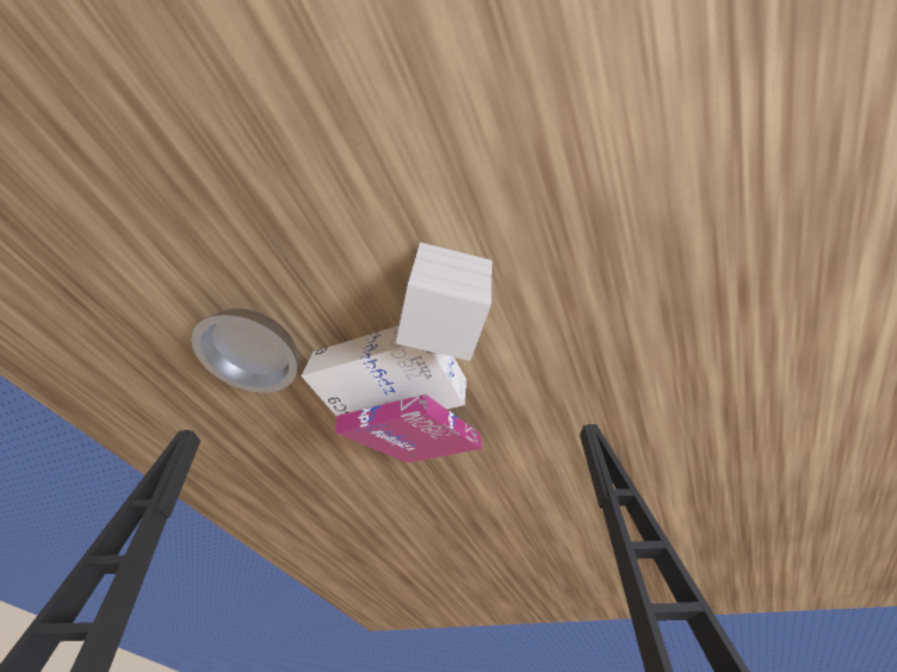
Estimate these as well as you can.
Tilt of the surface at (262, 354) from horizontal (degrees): 0
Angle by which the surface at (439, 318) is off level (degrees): 0
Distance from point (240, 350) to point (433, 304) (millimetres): 138
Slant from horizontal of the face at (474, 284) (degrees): 90
